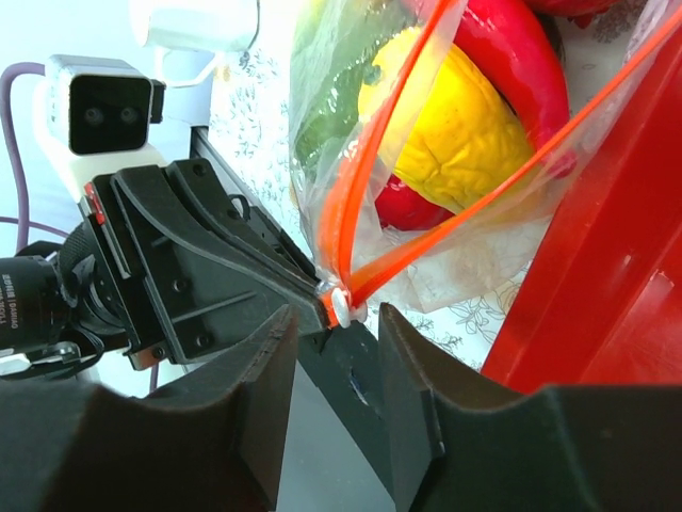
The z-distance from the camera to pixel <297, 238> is 449 mm.
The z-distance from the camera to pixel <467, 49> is 166 mm.
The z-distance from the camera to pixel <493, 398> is 70 mm.
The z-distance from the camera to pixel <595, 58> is 195 mm.
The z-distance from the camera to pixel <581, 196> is 136 mm.
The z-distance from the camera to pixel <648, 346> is 191 mm.
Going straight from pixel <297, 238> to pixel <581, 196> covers 337 mm.
